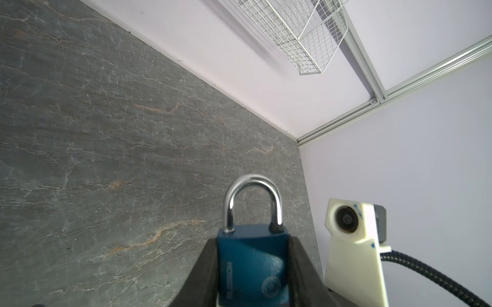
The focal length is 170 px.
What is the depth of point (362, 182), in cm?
67.7
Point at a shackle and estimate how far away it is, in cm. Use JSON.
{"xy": [252, 179], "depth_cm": 8.9}
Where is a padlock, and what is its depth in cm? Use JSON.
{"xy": [252, 246], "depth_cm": 8.1}
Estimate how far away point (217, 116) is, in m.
0.550
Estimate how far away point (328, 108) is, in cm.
76.3
